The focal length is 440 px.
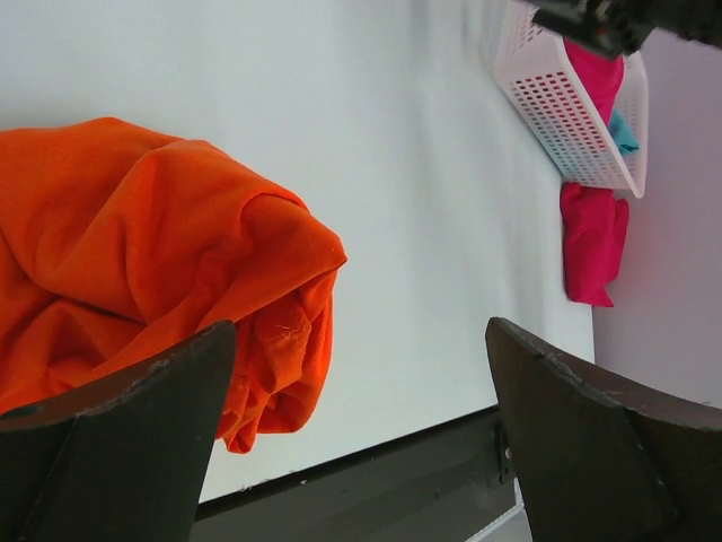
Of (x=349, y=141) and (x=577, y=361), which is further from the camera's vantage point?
(x=349, y=141)

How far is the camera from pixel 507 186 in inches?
23.16

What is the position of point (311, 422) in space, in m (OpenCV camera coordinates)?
(-0.041, 0.116, 0.344)

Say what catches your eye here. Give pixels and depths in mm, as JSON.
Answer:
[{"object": "basket", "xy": [564, 113], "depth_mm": 581}]

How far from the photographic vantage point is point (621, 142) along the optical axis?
717 millimetres

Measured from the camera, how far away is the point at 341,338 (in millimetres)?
370

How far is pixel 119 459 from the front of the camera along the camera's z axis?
0.078 m

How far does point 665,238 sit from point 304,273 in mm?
810

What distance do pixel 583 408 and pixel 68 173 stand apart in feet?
0.681

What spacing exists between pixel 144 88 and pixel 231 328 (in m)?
0.204

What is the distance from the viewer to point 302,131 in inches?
13.86

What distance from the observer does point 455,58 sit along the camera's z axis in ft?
1.697

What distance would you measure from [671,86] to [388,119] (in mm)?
633

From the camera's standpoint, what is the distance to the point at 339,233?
0.374 m

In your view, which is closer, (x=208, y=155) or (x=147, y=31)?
(x=208, y=155)

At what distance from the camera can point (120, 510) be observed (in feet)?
0.258

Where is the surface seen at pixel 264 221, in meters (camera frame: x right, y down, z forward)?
(-0.039, -0.021, 0.172)

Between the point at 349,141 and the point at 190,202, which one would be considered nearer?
the point at 190,202
